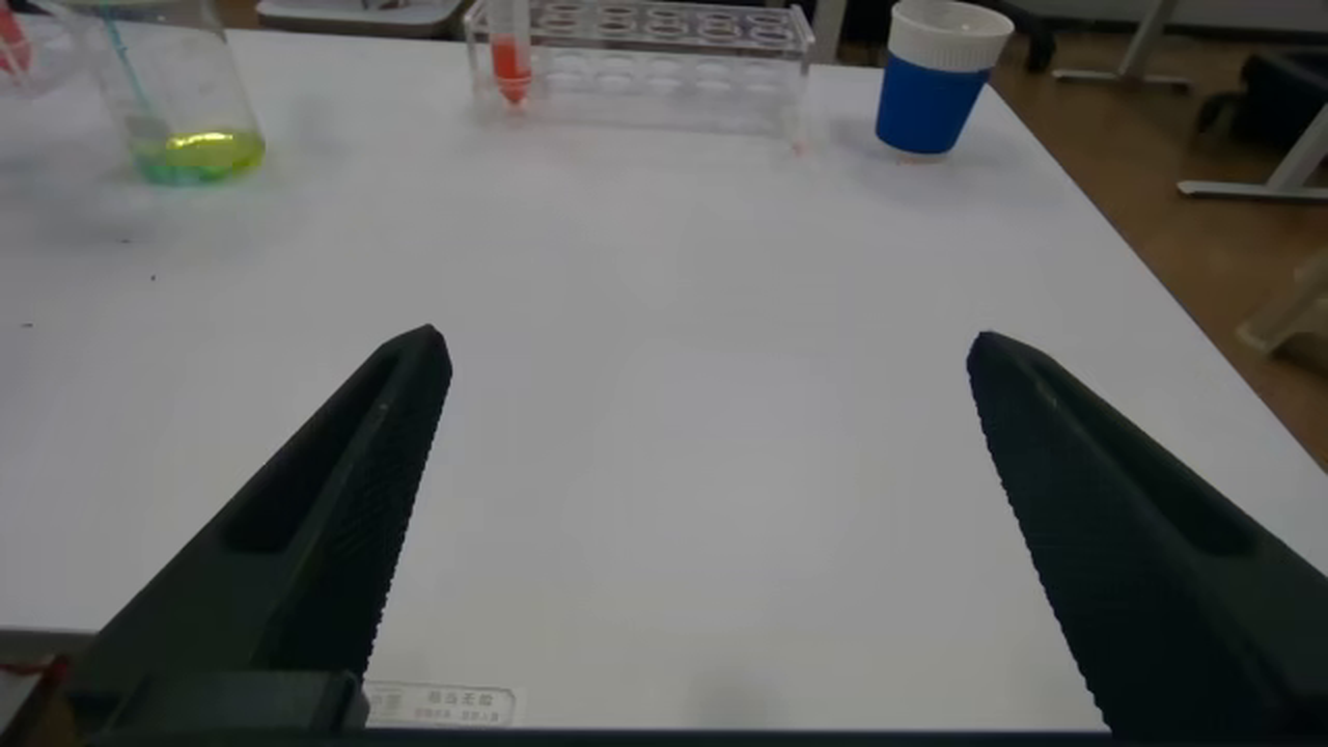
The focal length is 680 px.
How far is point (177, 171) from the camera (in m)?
0.414
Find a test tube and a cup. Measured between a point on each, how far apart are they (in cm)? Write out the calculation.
Test tube: at (509, 42), depth ≈ 46.2 cm
Cup: at (947, 34), depth ≈ 42.5 cm
Difference across the image ≈ 28.7 cm
Depth difference = 46.2 - 42.5 = 3.7 cm
Total distance = √(difference across the image² + depth difference²) = √(28.7² + 3.7²) = 28.9 cm
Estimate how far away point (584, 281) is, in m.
0.371
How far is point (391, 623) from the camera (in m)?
0.227
